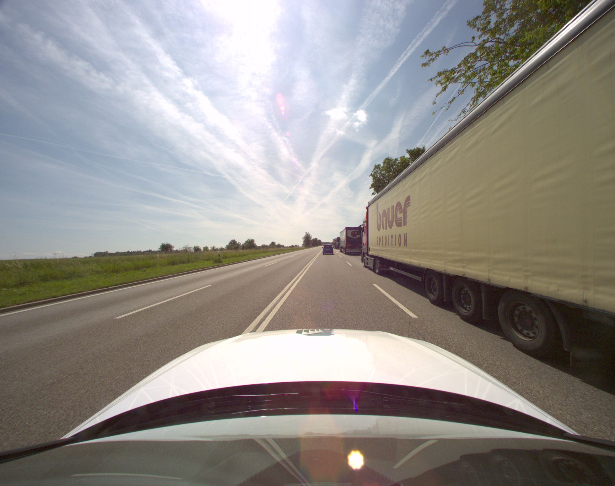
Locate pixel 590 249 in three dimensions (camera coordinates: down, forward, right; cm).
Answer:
(8, 235, 285)

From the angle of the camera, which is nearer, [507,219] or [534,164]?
[534,164]

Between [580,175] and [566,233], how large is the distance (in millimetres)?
614

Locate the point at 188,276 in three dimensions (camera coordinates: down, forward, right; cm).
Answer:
(180, 1207, -646)

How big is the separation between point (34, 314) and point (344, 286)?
829 cm

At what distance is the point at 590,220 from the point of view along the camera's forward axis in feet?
7.66

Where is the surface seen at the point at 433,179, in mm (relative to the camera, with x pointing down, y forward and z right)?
(-1518, 5661, 2986)

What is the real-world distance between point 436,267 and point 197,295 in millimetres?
6844

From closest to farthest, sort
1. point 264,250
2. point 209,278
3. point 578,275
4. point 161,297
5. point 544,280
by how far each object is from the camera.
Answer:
point 578,275 → point 544,280 → point 161,297 → point 209,278 → point 264,250

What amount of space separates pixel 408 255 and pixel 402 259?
0.57 metres

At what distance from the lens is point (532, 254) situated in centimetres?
299

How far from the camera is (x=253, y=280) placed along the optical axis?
408 inches

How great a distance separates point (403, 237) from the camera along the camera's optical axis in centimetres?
778

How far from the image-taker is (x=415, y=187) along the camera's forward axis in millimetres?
6797

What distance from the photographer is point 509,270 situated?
338cm

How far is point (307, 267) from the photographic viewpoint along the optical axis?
15876 millimetres

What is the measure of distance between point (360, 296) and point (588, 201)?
199 inches

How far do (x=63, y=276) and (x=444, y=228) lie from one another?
44.1 feet

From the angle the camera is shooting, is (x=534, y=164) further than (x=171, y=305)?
No

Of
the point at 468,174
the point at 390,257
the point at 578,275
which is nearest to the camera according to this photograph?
the point at 578,275

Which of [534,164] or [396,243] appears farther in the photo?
[396,243]

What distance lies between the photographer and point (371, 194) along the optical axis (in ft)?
85.0

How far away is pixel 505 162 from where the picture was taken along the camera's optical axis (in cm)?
341
